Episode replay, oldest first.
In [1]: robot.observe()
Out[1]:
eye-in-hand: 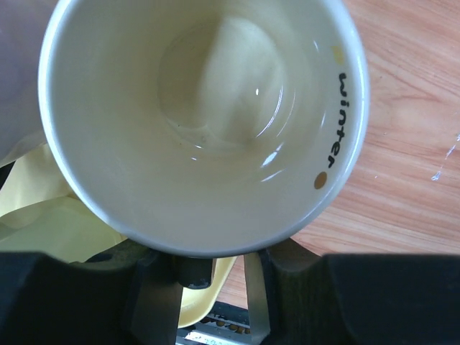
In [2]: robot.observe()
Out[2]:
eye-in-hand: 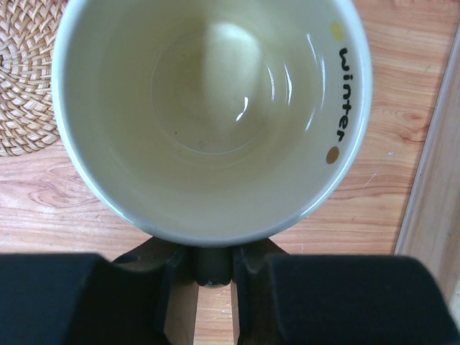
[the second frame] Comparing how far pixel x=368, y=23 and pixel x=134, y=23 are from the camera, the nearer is pixel x=134, y=23.
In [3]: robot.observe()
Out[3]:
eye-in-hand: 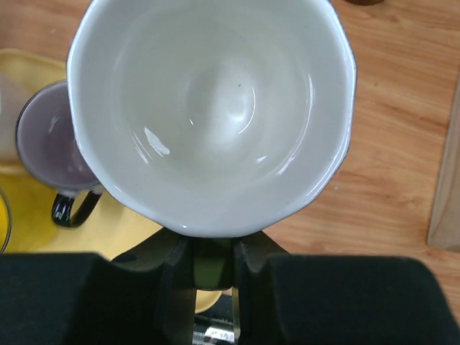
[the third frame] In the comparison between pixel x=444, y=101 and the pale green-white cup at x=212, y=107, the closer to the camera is the pale green-white cup at x=212, y=107.
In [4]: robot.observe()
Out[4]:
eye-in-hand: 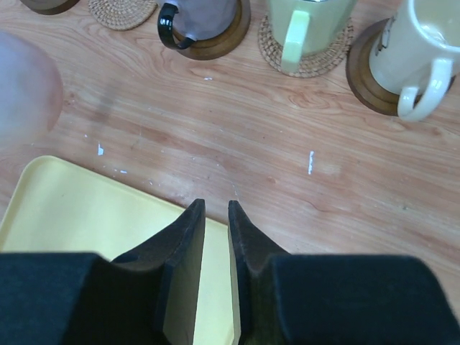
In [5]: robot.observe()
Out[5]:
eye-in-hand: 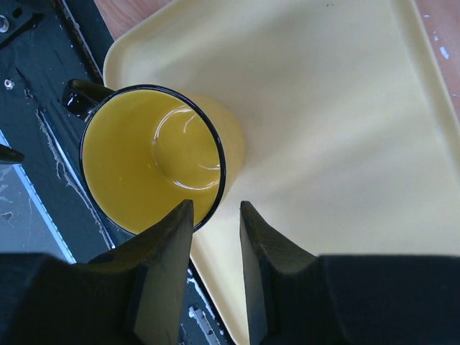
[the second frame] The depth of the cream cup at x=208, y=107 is 153 mm.
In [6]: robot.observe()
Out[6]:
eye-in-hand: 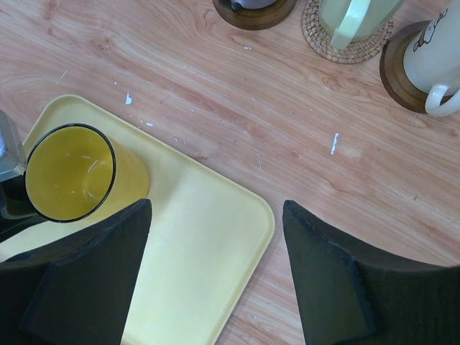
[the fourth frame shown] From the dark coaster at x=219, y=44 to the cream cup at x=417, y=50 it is 199 mm.
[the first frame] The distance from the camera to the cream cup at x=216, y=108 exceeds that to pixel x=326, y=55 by 75 mm.
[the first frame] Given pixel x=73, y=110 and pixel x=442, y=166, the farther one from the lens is pixel x=442, y=166.
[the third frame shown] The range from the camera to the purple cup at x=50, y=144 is 233 mm.
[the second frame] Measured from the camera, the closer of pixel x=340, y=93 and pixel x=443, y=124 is pixel x=340, y=93.
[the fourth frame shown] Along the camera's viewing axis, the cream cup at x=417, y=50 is 225 mm out.
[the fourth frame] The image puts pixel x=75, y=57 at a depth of 364 mm.
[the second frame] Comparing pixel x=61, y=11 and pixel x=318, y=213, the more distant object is pixel x=318, y=213.
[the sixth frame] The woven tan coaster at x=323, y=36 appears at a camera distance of 335 mm.
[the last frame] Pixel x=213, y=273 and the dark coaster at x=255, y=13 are 309 mm apart.
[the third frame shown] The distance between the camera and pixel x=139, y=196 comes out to 87 mm.
